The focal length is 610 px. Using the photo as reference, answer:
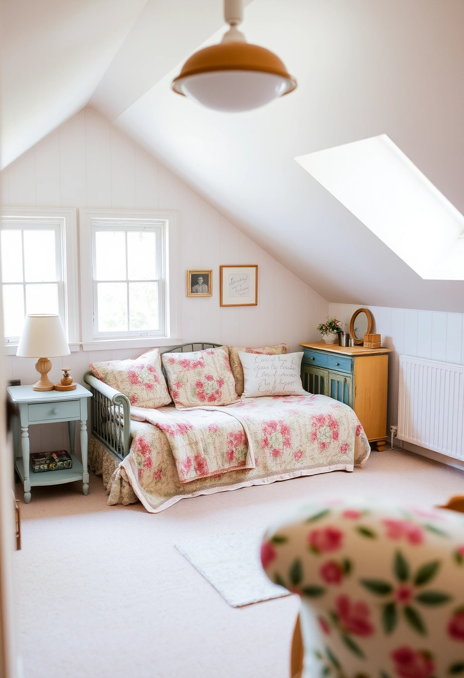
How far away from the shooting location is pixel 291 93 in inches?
117

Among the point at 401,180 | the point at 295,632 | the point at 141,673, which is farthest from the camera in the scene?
the point at 401,180

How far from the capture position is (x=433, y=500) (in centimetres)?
375

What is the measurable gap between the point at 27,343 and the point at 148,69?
1.80m

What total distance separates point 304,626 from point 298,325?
14.3 feet

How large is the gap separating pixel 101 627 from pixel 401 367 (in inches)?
120

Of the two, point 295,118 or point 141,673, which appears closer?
point 141,673

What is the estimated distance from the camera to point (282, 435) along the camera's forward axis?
4168 millimetres

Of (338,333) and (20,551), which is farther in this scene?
(338,333)

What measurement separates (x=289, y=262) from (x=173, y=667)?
11.4 ft

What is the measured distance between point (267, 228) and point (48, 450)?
233 cm

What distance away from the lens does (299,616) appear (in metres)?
1.35

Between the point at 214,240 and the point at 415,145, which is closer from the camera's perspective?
the point at 415,145

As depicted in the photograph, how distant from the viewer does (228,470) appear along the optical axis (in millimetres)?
3959

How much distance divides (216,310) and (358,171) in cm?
174

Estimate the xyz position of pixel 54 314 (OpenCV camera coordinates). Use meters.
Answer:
(-1.18, -0.16, 4.02)

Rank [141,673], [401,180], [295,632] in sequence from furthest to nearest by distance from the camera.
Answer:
[401,180], [141,673], [295,632]

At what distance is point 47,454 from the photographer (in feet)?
13.7

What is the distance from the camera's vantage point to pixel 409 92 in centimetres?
252

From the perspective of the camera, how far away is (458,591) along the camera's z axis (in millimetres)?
856

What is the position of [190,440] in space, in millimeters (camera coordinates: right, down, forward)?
(-263, 645, 3836)

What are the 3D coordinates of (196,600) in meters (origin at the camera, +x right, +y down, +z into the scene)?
(-0.16, 1.16, 2.68)

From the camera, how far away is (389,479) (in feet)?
13.7
